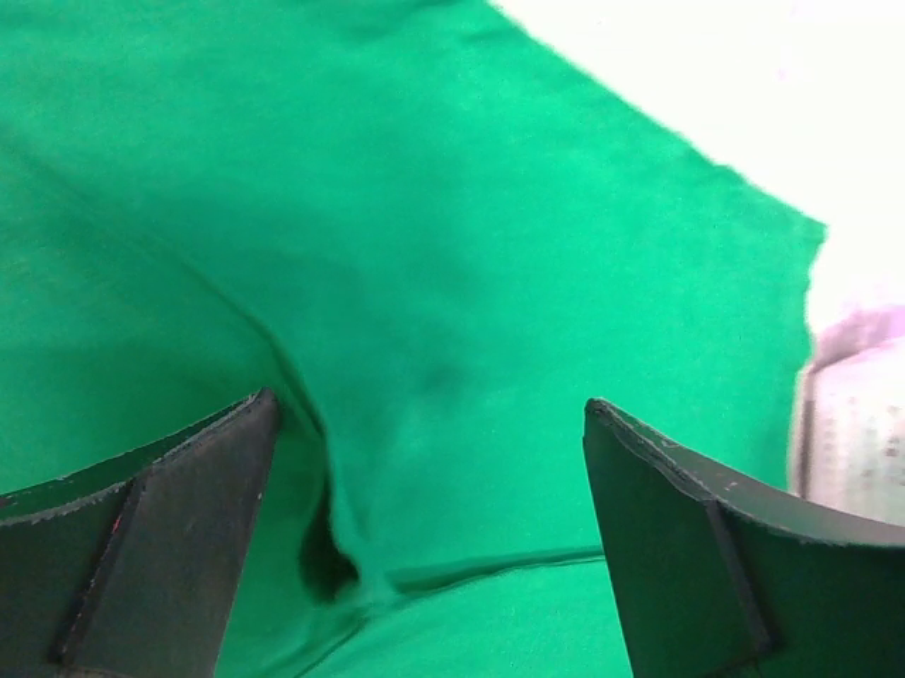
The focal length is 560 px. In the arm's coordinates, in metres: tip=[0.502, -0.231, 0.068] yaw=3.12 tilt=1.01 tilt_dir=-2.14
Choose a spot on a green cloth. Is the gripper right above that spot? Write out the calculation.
Green cloth: at (375, 201)
Spot straight below the gripper: (344, 387)
Error right in the image ≈ 0.011 m
Error up in the image ≈ 0.062 m
Image right, in the arm's axes = (cos(yaw), sin(yaw)) = (cos(3.12), sin(3.12)) = (-1.000, 0.022)
Image up, in the arm's axes = (-sin(yaw), cos(yaw)) = (-0.022, -1.000)
Move = error right * image right + error up * image up = 0.011 * (-1.000, 0.022) + 0.062 * (-0.022, -1.000) = (-0.012, -0.062) m
Target = tip + move = (0.502, -0.231) + (-0.012, -0.062) = (0.490, -0.293) m
Length of the move = sqrt((-0.012)^2 + (-0.062)^2) = 0.063 m
Lined up (within 0.02 m)? 0.063 >= 0.02, so no
